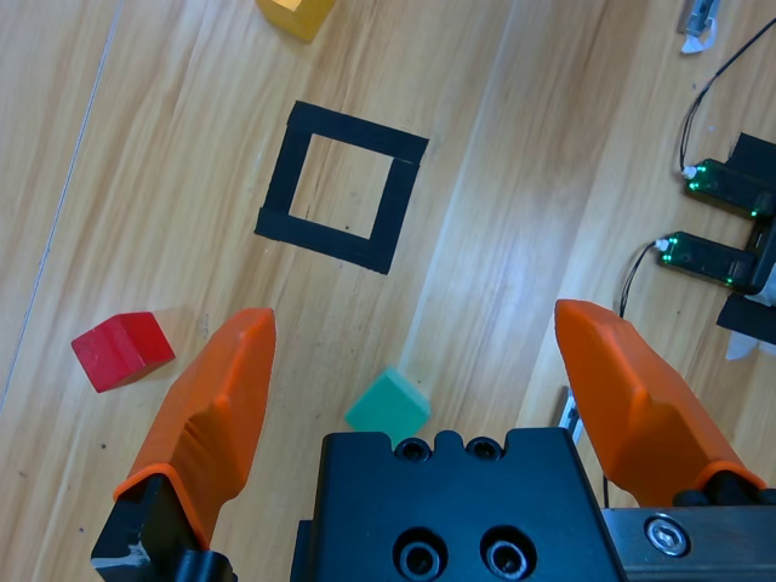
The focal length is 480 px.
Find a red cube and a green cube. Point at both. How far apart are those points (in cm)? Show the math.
Red cube: at (121, 349), depth ≈ 31.7 cm
Green cube: at (388, 406), depth ≈ 30.2 cm
Gap across the image ≈ 18.1 cm
Depth gap = 31.7 − 30.2 = 1.5 cm
Straight-line distance = √(gap across the image² + depth gap²) = √(18.1² + 1.5²) = 18.2 cm
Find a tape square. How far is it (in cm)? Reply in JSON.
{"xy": [341, 184], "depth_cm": 34.6}
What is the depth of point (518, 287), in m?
0.34
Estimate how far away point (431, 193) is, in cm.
34.1
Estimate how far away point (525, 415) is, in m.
0.34
